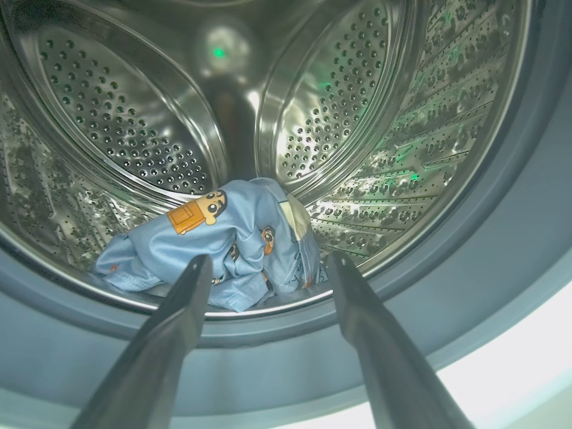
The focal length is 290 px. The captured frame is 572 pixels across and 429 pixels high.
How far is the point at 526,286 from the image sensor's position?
14.0cm

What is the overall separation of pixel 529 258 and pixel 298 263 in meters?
0.160

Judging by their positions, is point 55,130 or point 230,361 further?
point 55,130

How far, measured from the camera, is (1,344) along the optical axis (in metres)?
0.128

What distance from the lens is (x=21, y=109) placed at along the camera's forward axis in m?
0.257

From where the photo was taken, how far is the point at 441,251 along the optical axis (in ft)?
0.618

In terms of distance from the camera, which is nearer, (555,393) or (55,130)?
(555,393)

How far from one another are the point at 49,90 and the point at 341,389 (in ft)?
1.220

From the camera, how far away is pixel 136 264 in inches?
8.33

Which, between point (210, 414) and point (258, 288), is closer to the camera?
point (210, 414)

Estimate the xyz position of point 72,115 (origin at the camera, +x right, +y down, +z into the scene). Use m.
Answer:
(-0.227, -0.105, 0.295)

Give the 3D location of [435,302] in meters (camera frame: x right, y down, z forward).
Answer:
(0.092, 0.054, 0.181)

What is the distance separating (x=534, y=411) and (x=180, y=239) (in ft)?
0.911

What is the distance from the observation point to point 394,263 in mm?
217

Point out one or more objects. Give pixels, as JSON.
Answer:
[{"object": "grey rubber gasket", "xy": [553, 179]}, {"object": "perforated steel drum", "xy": [123, 119]}]

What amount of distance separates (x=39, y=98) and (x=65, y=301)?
0.721 ft

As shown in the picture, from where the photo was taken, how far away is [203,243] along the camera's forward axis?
0.211m

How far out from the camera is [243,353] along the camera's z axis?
212 mm
